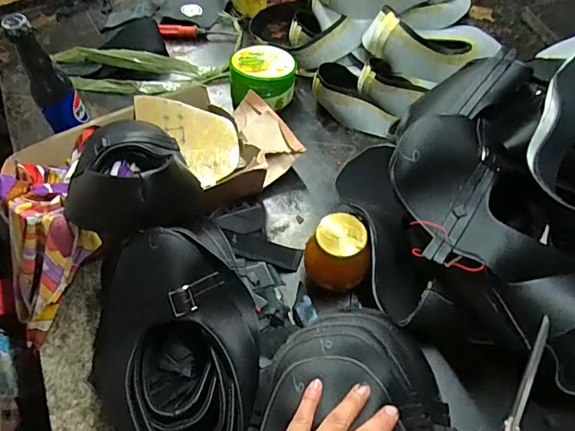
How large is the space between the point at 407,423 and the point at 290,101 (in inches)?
19.05

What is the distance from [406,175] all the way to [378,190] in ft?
0.356

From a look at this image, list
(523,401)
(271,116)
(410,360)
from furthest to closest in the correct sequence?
(271,116) > (410,360) > (523,401)

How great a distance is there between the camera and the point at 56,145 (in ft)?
1.869

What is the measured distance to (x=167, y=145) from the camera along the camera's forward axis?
54.3 cm

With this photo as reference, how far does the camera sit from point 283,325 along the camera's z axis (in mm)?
486

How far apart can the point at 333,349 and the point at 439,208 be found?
17.6cm

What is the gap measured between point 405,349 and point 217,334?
0.630 feet

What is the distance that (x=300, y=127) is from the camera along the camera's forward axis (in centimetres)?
67.9

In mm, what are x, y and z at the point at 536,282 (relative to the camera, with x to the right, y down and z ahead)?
(216, 59, 400)

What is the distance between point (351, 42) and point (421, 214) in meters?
0.392

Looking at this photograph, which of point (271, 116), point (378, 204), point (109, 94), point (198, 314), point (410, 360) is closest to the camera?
point (198, 314)

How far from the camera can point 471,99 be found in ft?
1.631

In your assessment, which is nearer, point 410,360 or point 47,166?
point 410,360

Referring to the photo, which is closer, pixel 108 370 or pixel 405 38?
pixel 108 370

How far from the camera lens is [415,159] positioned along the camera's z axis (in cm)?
44.7

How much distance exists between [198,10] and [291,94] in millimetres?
309

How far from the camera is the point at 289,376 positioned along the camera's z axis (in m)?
0.402

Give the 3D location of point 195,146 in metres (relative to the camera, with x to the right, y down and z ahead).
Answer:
(-0.126, -0.093, 0.588)

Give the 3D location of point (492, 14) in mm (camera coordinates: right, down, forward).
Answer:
(381, -376, 852)

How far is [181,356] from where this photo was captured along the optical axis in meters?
0.443

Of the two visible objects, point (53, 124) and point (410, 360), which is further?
point (53, 124)

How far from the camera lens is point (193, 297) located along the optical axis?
407 mm
